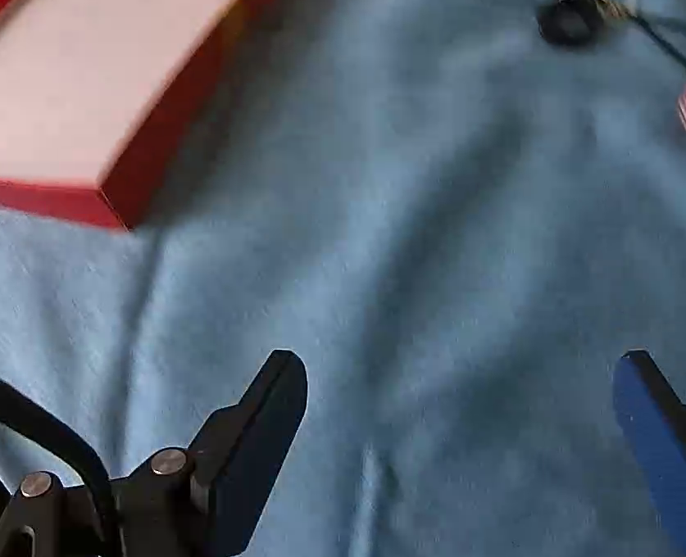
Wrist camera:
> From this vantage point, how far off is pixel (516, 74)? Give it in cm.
~23.4cm
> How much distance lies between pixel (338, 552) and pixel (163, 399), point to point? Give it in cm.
~8.1cm
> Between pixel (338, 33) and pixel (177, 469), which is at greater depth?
Pixel (338, 33)
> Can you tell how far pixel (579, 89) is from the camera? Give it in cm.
~22.6cm
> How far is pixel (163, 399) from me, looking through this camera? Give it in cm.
~17.5cm
